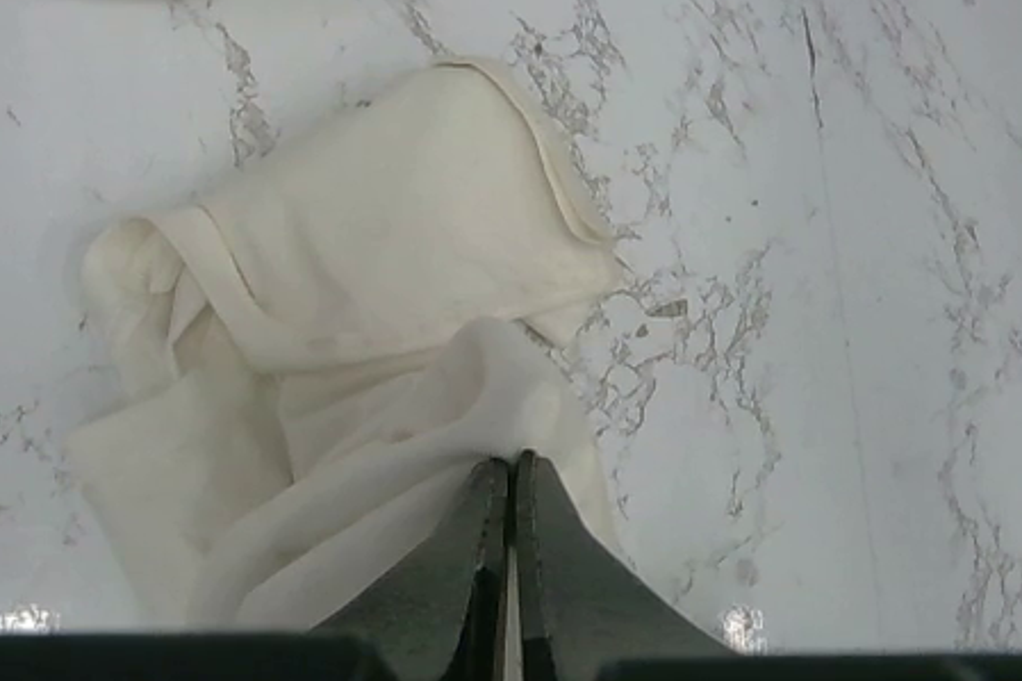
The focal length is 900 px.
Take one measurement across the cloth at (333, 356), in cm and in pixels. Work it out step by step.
Actual size ~ 24.7 cm
Opposite edges: (85, 427), (615, 277)
Size in pixels = sqrt((615 - 85)**2 + (427 - 277)**2) = 551 px
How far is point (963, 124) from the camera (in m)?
0.585
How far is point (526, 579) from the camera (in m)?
0.094
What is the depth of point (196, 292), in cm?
34.5
